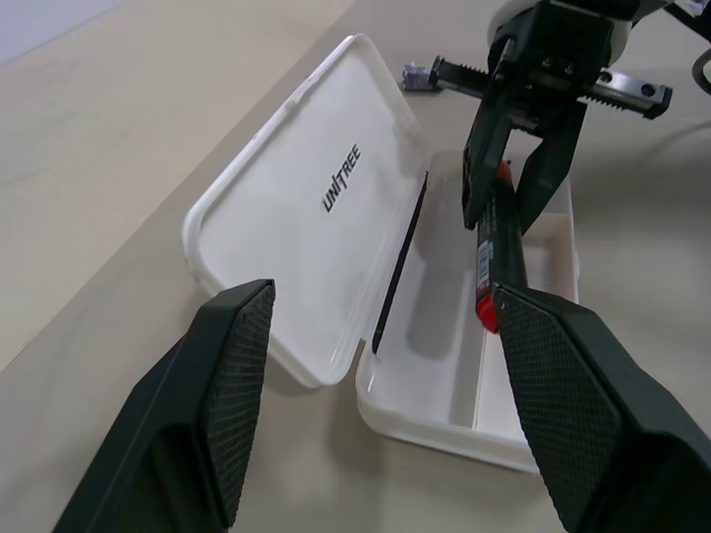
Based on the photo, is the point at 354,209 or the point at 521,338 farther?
the point at 354,209

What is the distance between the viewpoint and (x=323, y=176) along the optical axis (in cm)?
18.6

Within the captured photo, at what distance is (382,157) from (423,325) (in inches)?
3.66

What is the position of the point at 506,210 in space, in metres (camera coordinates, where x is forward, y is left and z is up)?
(0.188, -0.065, 0.025)

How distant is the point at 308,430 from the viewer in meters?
0.173

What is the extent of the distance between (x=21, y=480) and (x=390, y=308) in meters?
0.168

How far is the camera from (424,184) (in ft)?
0.886

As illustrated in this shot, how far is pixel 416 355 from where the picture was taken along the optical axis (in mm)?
190

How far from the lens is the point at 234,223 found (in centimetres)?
14.1

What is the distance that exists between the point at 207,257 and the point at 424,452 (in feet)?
0.344

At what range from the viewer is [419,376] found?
18.3 centimetres

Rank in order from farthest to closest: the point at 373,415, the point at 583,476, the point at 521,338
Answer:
1. the point at 373,415
2. the point at 521,338
3. the point at 583,476

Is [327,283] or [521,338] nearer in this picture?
[521,338]

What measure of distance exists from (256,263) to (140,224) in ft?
0.563

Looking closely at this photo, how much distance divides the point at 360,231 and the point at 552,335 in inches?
5.30

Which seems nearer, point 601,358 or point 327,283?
point 601,358

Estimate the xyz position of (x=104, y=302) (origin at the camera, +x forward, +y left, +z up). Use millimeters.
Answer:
(236, 136, -19)

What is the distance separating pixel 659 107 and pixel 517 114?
57 millimetres

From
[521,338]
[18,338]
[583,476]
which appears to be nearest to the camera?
[583,476]

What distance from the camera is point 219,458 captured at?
0.212ft

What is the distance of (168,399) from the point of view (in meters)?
0.062

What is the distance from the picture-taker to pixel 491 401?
17.0cm

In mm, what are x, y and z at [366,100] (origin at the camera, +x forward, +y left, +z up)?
(229, -6, 88)
